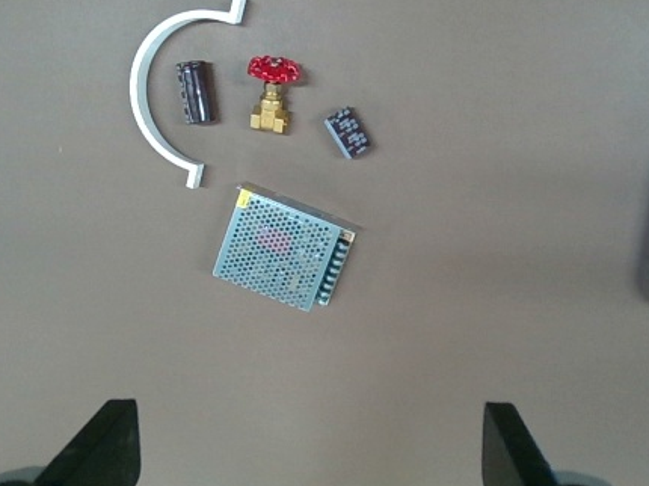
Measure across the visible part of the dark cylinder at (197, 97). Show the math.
Real size ≈ 6.1 cm
Edge pixels: (191, 62), (203, 123)
Size in the image = sqrt((203 - 191)^2 + (123 - 62)^2) = 62 px
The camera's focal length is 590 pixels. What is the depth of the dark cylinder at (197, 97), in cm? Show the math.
Depth = focal length * real size / size in the image = 590 * 6.1 / 62 = 58.0 cm
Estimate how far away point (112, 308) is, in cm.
66.9
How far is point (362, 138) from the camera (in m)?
0.584
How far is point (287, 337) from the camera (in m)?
0.660
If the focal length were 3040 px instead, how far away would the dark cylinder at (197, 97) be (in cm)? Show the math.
Depth = focal length * real size / size in the image = 3040 * 6.1 / 62 = 299.1 cm
